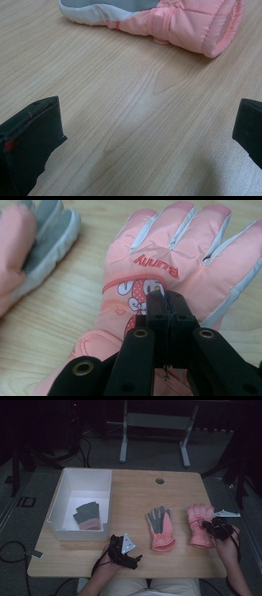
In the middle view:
How far does the camera sit from the padded pink ski glove located at x=184, y=261 (centimeters)?
Answer: Somewhere near 13.1 centimetres.
Nearer to camera: the point at x=109, y=216, or the point at x=83, y=266?
Answer: I'd say the point at x=83, y=266.
Depth order question: does the point at x=191, y=283 come after the point at x=43, y=281 going away from the camera? Answer yes or no.
Answer: no
So is the point at x=254, y=333 further from the camera than 40 centimetres, would you say? Answer yes or no.
Answer: no
i need the depth for the point at x=68, y=232
Use centimeters.
Answer: Close to 19.2 centimetres.
How far is the point at x=83, y=317 from me, looking through this camera (centimeters)?
Answer: It's 17.9 centimetres away.
